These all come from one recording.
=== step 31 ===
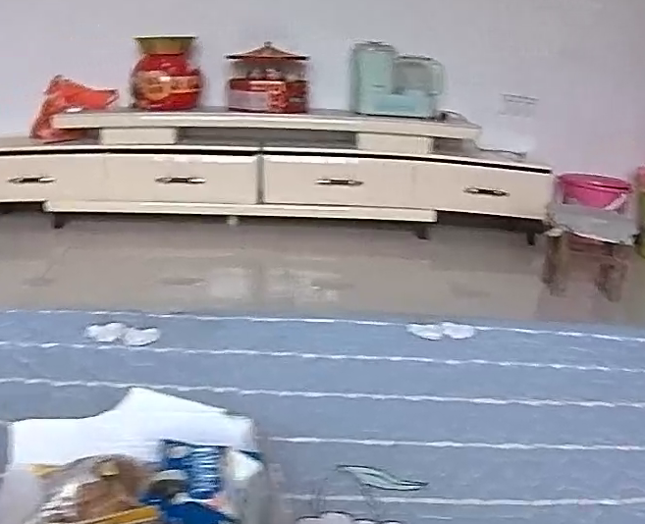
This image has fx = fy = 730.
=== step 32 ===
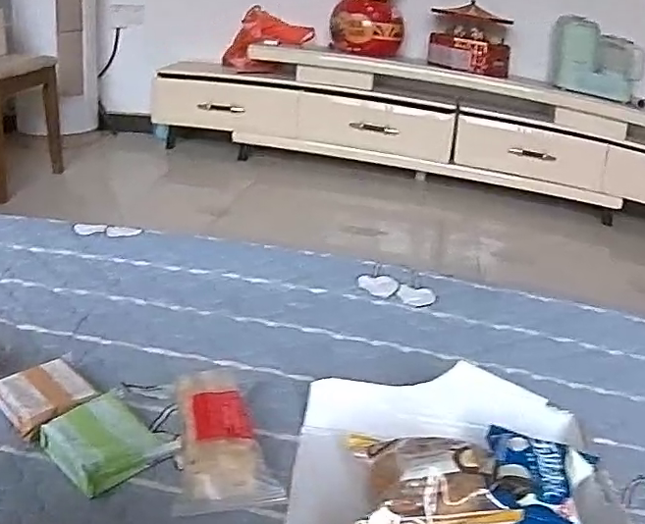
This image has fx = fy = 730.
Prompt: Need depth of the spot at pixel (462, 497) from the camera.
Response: 1.1 feet, roughly.

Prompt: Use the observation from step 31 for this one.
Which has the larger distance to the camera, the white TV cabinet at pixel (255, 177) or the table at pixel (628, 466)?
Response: The white TV cabinet is more distant.

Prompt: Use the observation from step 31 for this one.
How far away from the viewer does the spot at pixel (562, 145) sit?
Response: 9.2 feet or so.

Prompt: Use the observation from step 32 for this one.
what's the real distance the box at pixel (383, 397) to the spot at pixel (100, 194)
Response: Roughly 6.6 feet.

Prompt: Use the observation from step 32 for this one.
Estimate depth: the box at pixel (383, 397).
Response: Estimated at 1.4 feet.

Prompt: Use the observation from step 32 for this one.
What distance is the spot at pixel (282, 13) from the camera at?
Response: Close to 8.9 feet.

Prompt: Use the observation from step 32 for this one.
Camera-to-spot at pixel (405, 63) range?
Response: Looks like 8.2 feet.

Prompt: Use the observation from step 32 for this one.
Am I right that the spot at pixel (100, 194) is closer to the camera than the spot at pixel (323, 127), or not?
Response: yes

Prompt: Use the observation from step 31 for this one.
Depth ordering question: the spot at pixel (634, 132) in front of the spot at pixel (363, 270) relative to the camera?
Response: no

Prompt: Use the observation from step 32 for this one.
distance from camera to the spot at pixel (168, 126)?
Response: Close to 9.2 feet.

